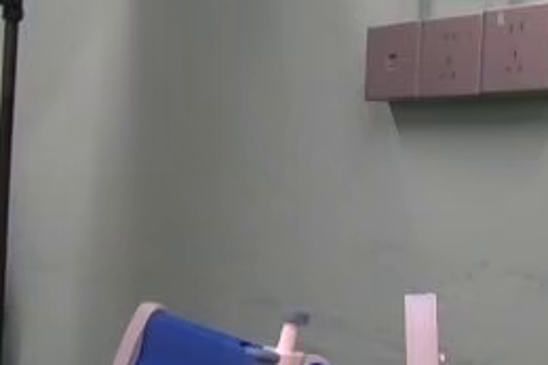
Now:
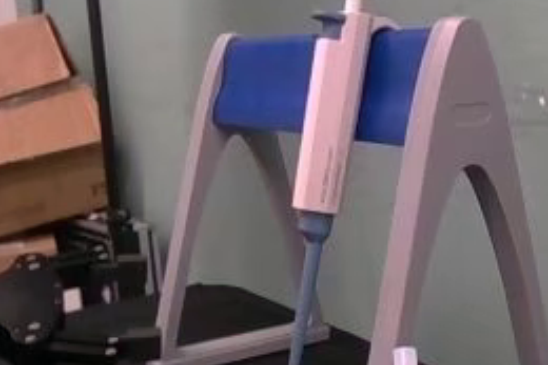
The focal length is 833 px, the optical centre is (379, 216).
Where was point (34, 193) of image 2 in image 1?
out of view
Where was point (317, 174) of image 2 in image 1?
out of view
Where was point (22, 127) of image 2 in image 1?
out of view
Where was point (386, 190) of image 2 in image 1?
out of view
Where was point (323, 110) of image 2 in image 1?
out of view
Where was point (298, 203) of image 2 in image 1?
out of view
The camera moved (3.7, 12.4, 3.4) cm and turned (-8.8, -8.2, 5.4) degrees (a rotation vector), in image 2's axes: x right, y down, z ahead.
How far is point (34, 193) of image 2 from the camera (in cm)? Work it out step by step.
Same point in image 1: out of view, so can't triangulate
Depth ≈ 181.7 cm
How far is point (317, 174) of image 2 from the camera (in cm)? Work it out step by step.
Same point in image 1: out of view, so can't triangulate
Depth ≈ 48.7 cm
